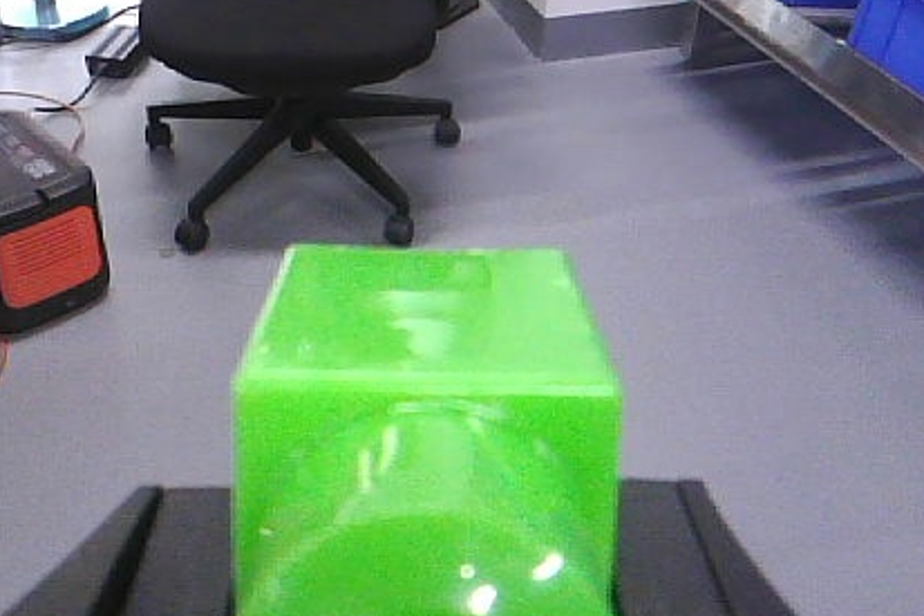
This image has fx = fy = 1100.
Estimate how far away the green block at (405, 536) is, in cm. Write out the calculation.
Real size ≈ 3.3 cm
Edges: (233, 536), (616, 536)
Size in pixels = 616 - 233 = 383 px
Distance from the camera = focal length * real size / size in pixels = 1100 * 3.3 / 383 = 9.5 cm
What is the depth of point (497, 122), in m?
2.394
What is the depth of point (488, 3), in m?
2.862
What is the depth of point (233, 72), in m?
1.789
